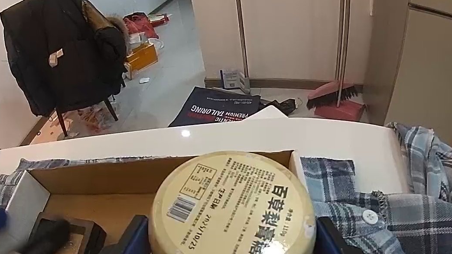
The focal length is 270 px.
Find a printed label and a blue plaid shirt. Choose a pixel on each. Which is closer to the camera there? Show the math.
Printed label: at (233, 228), depth ~ 9.7 cm
Blue plaid shirt: at (416, 216), depth ~ 15.3 cm
Comparison: 9.7 < 15.3
Answer: printed label
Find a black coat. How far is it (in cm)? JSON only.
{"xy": [61, 55], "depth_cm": 103.0}
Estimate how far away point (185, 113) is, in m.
1.49
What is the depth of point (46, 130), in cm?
162.7
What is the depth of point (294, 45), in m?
1.32
